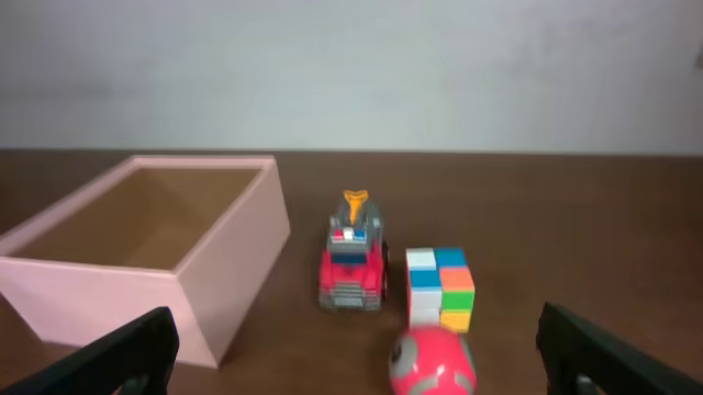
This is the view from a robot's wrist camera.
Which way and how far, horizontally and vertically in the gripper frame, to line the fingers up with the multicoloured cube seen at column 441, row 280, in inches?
Right: 3 inches, then down: 4 inches.
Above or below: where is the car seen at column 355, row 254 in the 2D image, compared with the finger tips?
Above.
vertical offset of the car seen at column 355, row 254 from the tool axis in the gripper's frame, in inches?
Down: 4 inches.
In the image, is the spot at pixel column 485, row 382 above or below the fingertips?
Below.
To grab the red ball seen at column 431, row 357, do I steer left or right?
Right.
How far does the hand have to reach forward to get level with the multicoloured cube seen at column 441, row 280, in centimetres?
16 centimetres.
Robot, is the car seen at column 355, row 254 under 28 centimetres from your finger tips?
Yes.
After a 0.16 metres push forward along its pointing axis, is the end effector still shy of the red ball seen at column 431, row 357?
No.
